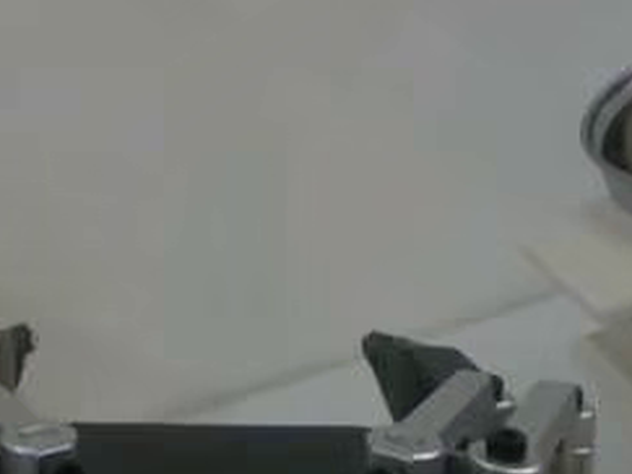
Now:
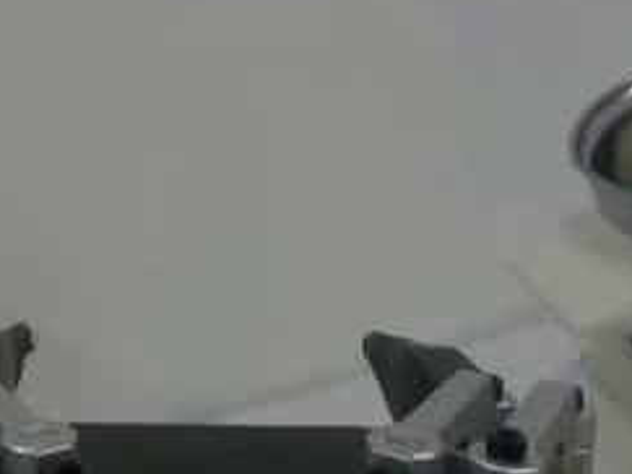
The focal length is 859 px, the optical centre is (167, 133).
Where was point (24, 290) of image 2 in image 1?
[43, 284]
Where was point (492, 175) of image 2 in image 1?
[498, 161]
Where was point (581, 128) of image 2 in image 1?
[591, 117]
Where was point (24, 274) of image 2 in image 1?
[42, 268]
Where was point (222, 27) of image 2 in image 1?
[231, 21]
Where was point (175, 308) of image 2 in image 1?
[190, 297]
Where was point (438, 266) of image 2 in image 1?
[446, 250]
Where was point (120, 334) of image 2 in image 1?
[137, 324]
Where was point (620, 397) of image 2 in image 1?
out of view
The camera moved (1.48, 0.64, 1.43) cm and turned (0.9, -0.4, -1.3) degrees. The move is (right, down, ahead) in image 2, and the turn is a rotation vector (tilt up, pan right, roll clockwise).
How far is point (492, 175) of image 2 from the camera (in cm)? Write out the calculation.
Match in image 1: (498, 161)
Lens distortion: small
With the camera's turn undone = (498, 161) rotated by (-0.9, 0.4, 1.3) degrees = (504, 182)
Disparity in x = 504 - 492 = 12 px
Pixels from centre = 504 - 167 = 337 px
Depth = (focal length · move right - pixels from centre · move ahead) / disparity = (859 · 1.48 - 337 · 1.43) / 12 = (1271.32 - 481.91) / 12 = 789.41 / 12 = 65.8 cm
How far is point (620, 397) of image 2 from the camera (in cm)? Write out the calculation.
Match in image 1: out of view, so can't triangulate
Depth ≈ 34.1 cm
